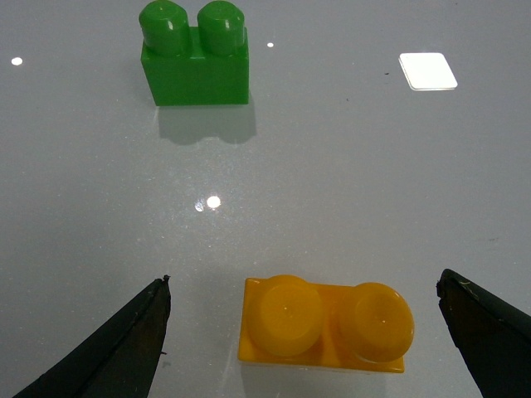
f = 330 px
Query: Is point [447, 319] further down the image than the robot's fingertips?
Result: yes
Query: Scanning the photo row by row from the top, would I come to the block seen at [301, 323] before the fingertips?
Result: no
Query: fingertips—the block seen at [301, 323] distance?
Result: 2.3 cm
